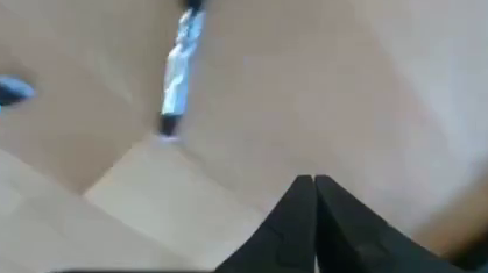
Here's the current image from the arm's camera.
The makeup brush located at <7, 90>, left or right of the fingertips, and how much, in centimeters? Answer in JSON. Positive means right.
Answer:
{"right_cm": -11.7}
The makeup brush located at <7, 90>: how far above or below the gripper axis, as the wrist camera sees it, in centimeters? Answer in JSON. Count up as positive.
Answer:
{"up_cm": 2.1}
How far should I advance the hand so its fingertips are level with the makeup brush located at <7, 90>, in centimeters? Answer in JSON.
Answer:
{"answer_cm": 4.6}
